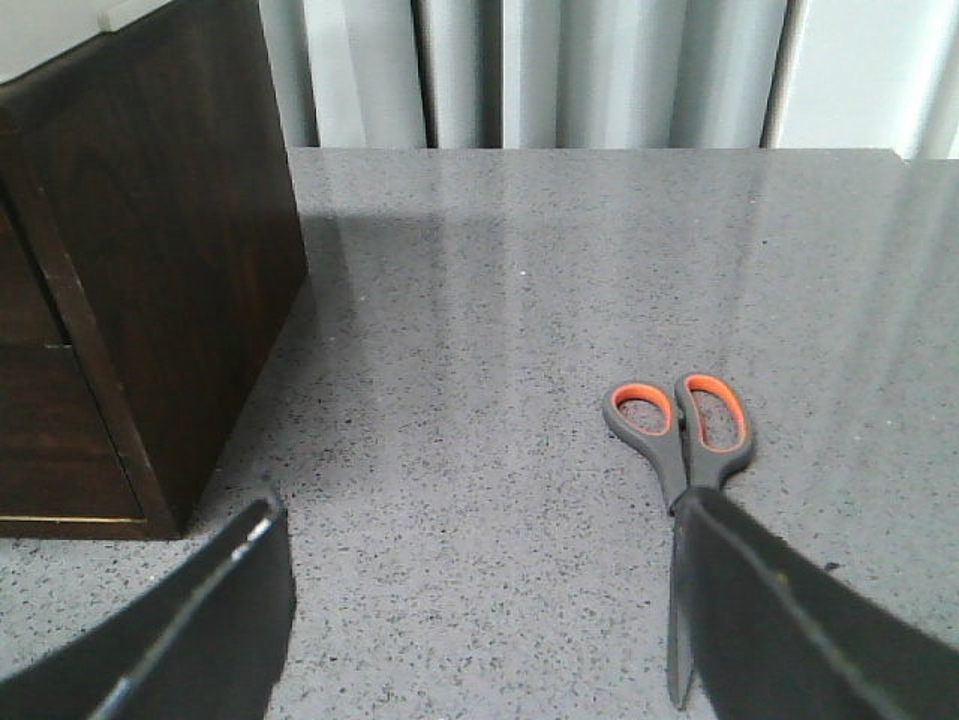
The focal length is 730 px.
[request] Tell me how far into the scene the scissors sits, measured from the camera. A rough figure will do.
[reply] Approximately 37 centimetres.
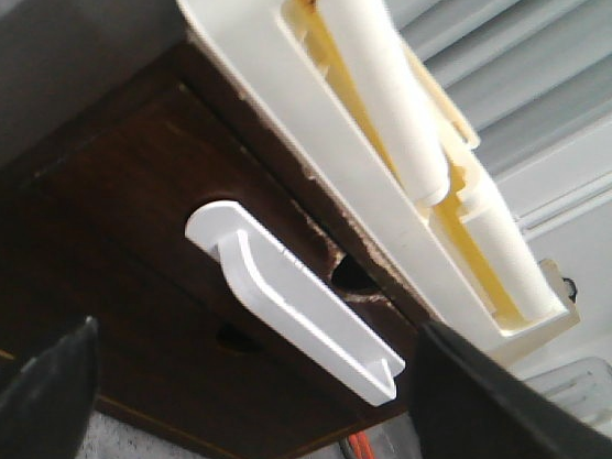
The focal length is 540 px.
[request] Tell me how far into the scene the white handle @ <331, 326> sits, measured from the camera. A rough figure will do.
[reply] Approximately 30 centimetres.
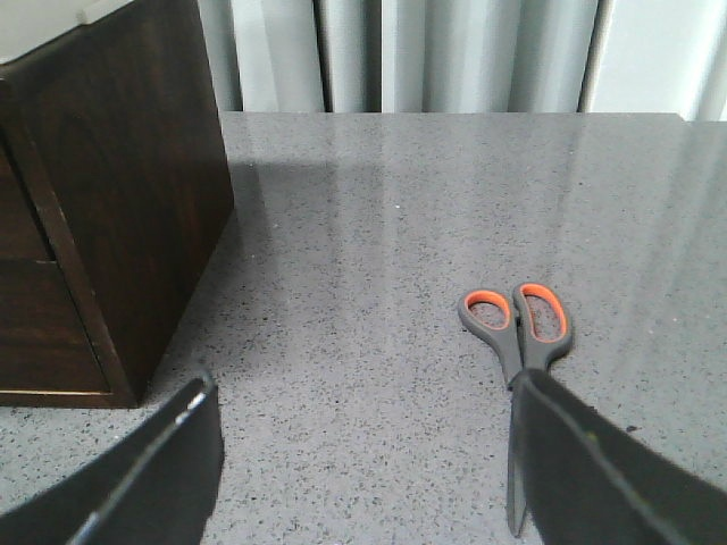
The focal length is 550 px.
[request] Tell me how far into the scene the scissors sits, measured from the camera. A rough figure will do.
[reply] Approximately 38 centimetres.
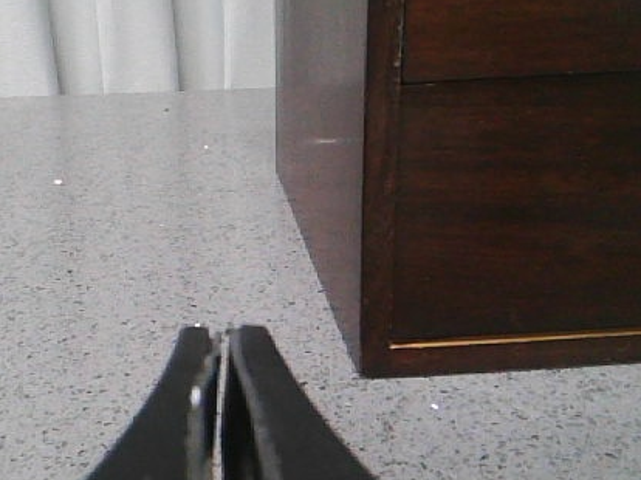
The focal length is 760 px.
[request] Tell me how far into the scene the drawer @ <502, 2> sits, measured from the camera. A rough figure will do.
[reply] Approximately 26 centimetres.
